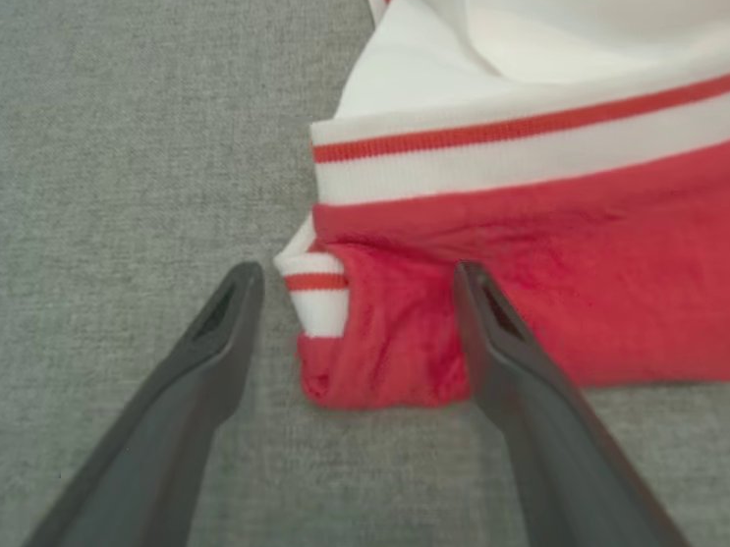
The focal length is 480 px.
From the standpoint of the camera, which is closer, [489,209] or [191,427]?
[191,427]

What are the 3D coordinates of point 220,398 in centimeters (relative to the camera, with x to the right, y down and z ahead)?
(-2.4, 2.1, 7.9)

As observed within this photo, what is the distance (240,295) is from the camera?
91 mm

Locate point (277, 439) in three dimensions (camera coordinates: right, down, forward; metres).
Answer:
(-0.017, 0.032, 0.093)

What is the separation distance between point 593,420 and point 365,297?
45 millimetres

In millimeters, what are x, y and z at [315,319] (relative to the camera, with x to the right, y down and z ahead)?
(-10, 9, 97)

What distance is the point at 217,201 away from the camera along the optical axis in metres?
0.11

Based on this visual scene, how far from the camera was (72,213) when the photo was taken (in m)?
0.11

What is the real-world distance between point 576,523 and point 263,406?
0.06m

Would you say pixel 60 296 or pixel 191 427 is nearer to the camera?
pixel 191 427

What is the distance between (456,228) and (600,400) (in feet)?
0.14

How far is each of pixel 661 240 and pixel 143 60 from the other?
139mm

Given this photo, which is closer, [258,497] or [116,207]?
[258,497]

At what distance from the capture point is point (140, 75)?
13.0 cm

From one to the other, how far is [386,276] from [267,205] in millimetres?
34

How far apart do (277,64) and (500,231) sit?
3.02 inches

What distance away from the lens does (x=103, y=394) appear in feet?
0.32

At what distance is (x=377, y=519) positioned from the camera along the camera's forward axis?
88mm

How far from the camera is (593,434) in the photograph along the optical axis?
0.07 meters

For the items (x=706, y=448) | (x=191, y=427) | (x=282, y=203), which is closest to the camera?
(x=191, y=427)

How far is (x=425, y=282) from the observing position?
10.1 cm

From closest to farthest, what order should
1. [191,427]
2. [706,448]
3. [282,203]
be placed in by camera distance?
[191,427] < [706,448] < [282,203]

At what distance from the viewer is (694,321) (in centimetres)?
9.4
